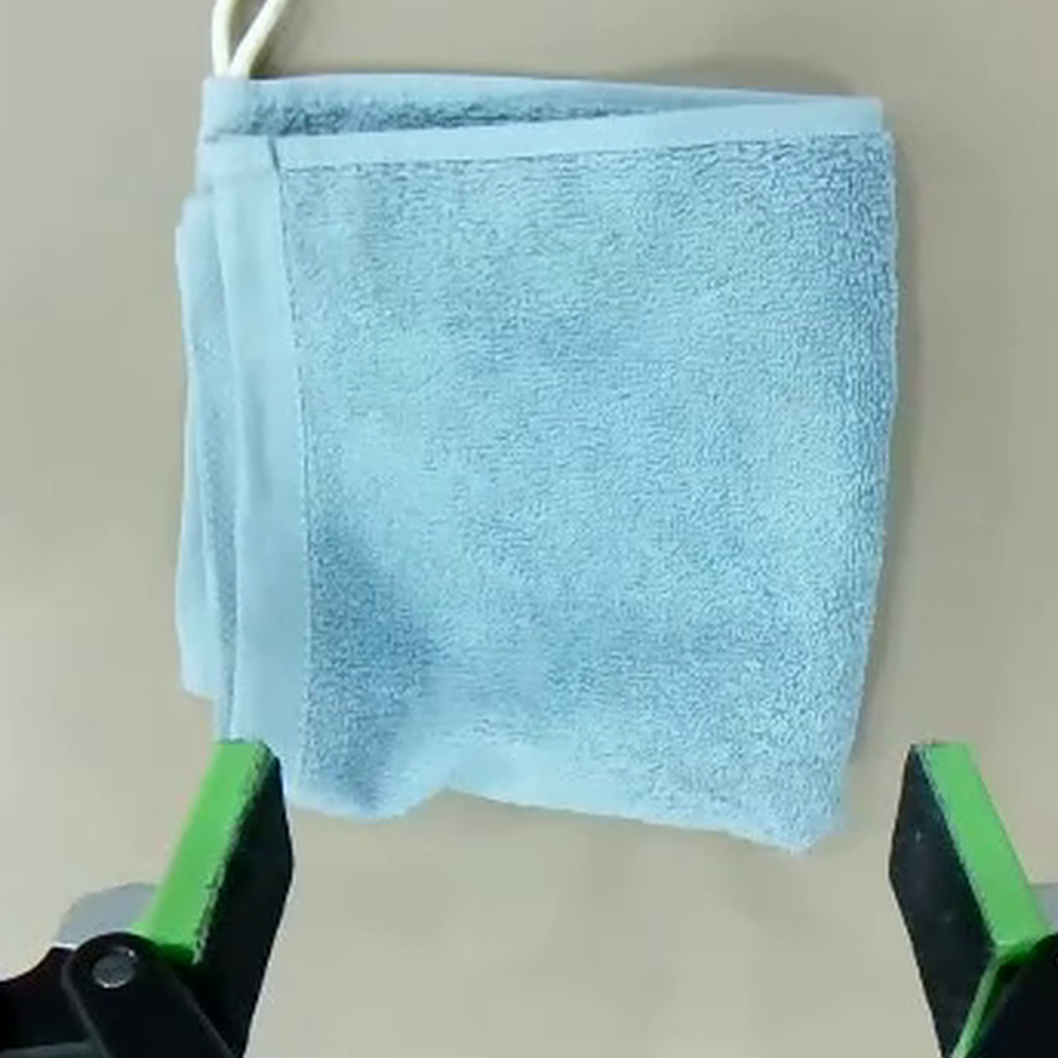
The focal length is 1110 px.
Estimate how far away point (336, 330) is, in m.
0.266
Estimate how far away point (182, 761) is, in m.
0.331
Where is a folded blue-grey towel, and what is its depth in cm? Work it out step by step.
Position in the image: (548, 490)
Edge pixels: (507, 800), (550, 81)
Size in pixels = sqrt((550 - 507)^2 + (800 - 81)^2) = 720 px
Real size ≈ 17.6 cm
Depth = focal length * real size / size in pixels = 1110 * 17.6 / 720 = 27.1 cm
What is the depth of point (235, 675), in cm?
27.4
